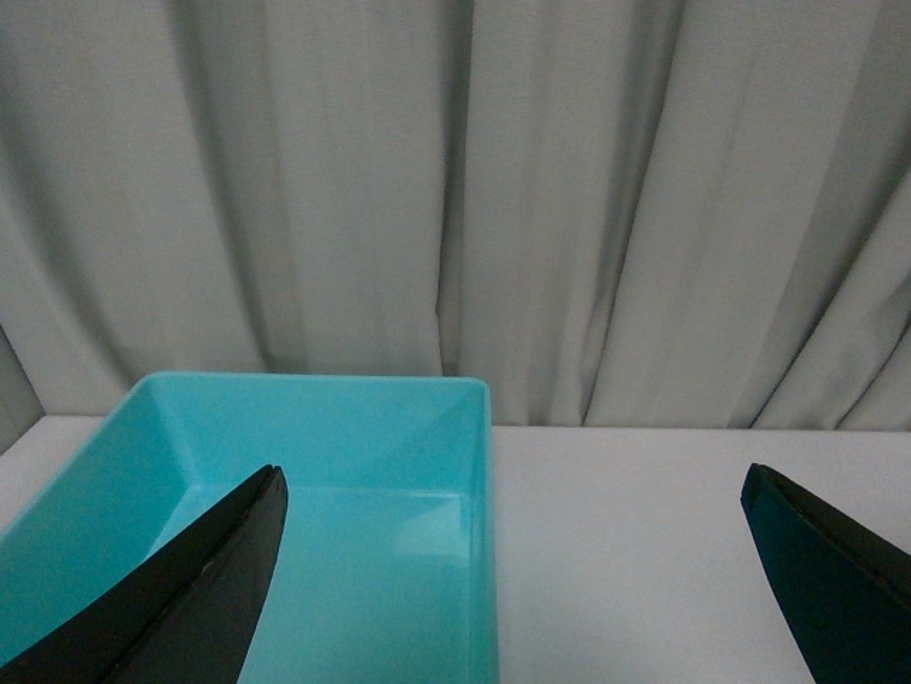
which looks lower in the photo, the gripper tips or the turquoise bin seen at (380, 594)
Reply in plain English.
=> In the photo, the turquoise bin seen at (380, 594) appears lower than the gripper tips.
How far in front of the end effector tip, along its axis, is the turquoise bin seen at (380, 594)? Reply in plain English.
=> Measured along the approach axis, the fingertips are short of the turquoise bin by 16.0 centimetres.
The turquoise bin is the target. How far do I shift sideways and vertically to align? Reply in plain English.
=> The end effector points straight at the turquoise bin after shifting 5.6 centimetres left and 24.9 centimetres down.
